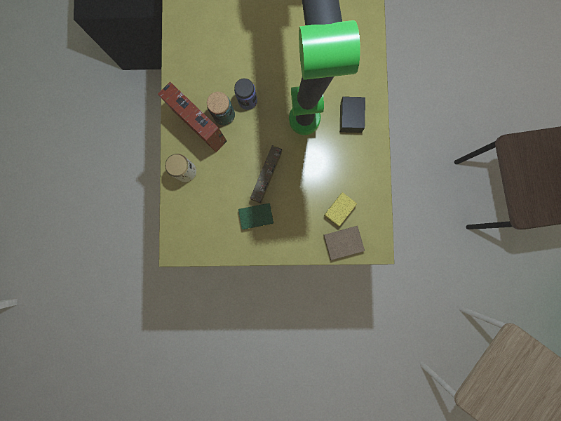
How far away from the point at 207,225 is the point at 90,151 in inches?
53.54

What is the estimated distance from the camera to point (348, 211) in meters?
1.20

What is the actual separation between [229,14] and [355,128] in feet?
1.99

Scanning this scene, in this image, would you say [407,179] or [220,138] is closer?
[220,138]

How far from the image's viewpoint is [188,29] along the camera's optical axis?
4.275 feet

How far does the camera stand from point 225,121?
4.044ft

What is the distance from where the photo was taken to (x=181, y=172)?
1.15 metres

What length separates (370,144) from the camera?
49.44 inches

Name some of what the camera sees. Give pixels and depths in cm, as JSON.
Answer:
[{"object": "sponge", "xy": [340, 209], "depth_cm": 120.5}, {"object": "can", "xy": [180, 168], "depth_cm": 115.2}, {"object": "jar", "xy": [220, 108], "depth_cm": 115.4}, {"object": "box", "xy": [193, 116], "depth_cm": 112.0}]

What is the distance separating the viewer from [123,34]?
1843mm

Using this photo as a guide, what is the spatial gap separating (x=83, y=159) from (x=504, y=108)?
8.197 ft

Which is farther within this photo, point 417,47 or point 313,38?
point 417,47

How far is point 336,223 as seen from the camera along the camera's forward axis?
120.3cm

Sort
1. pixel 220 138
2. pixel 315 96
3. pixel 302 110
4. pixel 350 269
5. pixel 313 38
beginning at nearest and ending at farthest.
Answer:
pixel 313 38 → pixel 315 96 → pixel 302 110 → pixel 220 138 → pixel 350 269

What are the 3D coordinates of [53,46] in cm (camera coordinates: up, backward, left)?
(100.0, -225.7, 138.5)

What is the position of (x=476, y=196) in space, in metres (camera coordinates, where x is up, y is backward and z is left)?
(0.083, -2.127, -1.128)

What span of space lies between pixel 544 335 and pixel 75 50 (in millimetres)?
3197

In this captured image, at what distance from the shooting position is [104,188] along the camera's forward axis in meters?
2.18
